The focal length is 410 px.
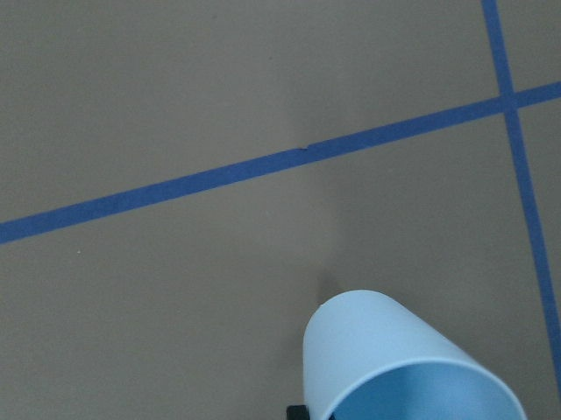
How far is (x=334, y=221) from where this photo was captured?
0.770 ft

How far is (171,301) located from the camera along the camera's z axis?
21.9 centimetres

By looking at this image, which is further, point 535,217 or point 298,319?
point 535,217

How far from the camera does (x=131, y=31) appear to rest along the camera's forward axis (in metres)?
0.210

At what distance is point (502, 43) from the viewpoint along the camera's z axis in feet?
0.825

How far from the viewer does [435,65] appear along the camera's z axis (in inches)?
9.57

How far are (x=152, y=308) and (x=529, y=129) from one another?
251 mm

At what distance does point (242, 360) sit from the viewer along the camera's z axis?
22.7 cm

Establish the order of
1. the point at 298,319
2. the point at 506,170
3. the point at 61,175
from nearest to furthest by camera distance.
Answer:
the point at 61,175 → the point at 298,319 → the point at 506,170

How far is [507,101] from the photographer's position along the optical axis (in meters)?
0.253

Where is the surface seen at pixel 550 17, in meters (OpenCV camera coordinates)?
(0.172, -0.124, 0.257)

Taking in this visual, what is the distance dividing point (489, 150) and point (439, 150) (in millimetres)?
34

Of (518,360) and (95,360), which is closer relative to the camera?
(95,360)

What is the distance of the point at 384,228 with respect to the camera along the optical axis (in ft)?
0.789

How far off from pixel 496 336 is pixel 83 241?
252 mm

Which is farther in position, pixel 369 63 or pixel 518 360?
pixel 518 360

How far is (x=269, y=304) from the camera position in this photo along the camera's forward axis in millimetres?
229

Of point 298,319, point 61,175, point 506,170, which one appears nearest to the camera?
point 61,175

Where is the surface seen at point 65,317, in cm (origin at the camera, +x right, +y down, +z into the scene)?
(-11.1, 5.4, 20.9)

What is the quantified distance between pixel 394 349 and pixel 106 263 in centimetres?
14.9

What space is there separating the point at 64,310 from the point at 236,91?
0.146 meters

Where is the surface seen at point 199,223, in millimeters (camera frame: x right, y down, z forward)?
(-44, 6, 221)

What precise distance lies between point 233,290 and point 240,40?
13.7 centimetres
